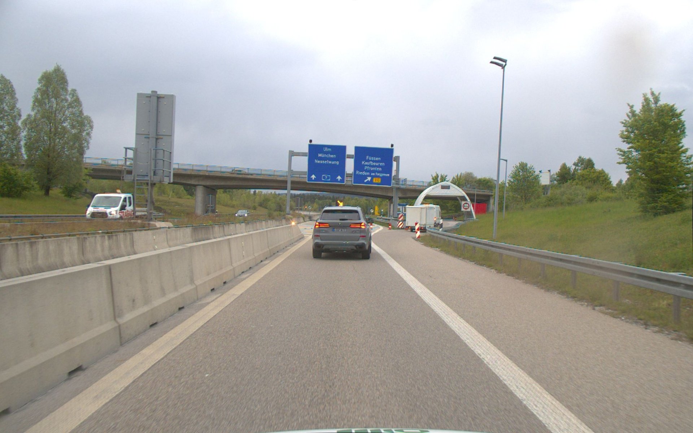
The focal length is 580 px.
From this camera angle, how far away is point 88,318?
19.1 ft

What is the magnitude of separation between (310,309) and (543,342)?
3775 mm

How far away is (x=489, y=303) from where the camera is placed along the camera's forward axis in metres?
10.3

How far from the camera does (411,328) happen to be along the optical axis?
7.87 meters

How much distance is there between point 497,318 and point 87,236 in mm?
11420

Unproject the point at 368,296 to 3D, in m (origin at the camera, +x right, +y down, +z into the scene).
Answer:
(0.30, 1.50, 11.06)

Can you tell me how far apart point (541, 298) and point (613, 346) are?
4077 millimetres

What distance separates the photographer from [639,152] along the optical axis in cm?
2877

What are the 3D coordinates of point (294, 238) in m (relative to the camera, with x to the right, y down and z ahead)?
(-3.08, 1.29, 31.24)

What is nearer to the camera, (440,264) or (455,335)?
(455,335)

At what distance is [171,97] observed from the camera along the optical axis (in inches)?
881

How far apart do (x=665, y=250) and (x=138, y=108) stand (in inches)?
746

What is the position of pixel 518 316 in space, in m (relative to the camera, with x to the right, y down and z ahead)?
(2.55, 1.52, 8.95)

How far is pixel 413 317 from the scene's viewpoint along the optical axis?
28.8ft

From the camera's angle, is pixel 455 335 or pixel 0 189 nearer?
pixel 455 335

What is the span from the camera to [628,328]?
809cm

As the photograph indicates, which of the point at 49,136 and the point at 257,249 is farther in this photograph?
the point at 49,136

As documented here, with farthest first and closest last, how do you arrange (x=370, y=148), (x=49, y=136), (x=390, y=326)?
(x=370, y=148) > (x=49, y=136) > (x=390, y=326)

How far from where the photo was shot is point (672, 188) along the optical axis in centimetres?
2770

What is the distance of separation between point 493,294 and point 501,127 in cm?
2502

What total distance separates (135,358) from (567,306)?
7273mm

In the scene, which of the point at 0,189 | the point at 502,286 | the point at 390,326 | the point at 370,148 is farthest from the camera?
the point at 370,148

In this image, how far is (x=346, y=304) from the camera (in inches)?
390
